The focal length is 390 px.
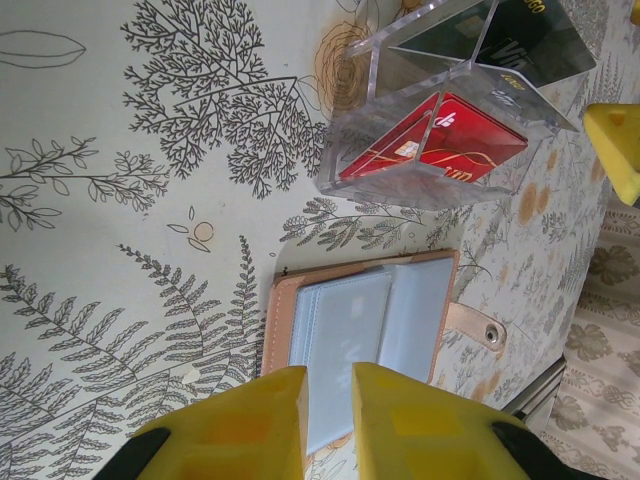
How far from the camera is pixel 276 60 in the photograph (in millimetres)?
141

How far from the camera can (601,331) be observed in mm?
657

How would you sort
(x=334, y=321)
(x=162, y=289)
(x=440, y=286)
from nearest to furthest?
(x=162, y=289) < (x=334, y=321) < (x=440, y=286)

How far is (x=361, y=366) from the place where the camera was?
0.09m

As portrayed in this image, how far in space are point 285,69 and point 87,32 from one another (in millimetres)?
65

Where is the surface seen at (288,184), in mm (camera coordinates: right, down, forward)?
(-14, -23, 159)

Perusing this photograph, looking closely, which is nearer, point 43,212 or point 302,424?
point 302,424

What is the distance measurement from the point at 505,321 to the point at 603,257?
0.38 metres

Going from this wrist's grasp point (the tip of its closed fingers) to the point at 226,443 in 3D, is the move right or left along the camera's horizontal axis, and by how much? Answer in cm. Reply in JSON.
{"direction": "left", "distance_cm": 1.8}

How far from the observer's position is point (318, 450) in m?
0.22

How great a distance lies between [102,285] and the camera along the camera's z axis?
0.12 meters

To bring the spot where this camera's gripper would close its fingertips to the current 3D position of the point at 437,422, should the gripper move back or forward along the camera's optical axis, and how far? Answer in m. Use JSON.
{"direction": "back", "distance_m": 0.023}

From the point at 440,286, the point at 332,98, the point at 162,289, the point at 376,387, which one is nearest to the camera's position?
the point at 376,387

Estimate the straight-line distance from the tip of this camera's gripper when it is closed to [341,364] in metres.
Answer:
0.11

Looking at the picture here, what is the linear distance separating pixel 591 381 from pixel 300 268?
725mm

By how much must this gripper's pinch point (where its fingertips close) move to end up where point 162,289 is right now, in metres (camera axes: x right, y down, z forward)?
(-0.057, -0.018, 0.040)

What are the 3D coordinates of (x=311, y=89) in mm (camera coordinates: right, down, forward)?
(-5, -60, 155)

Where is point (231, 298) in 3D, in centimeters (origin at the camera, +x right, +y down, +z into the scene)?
(-3.6, 2.3, 15.5)

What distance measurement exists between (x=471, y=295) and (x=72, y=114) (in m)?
0.30

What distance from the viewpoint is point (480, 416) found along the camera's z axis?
65 mm

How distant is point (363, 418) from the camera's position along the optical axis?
0.220ft

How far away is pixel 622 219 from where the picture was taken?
626 millimetres

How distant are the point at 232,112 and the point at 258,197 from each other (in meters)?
0.03

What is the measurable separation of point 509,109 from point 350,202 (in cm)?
7.9

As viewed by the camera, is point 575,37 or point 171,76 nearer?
point 171,76

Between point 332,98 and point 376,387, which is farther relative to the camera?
point 332,98

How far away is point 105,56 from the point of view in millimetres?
105
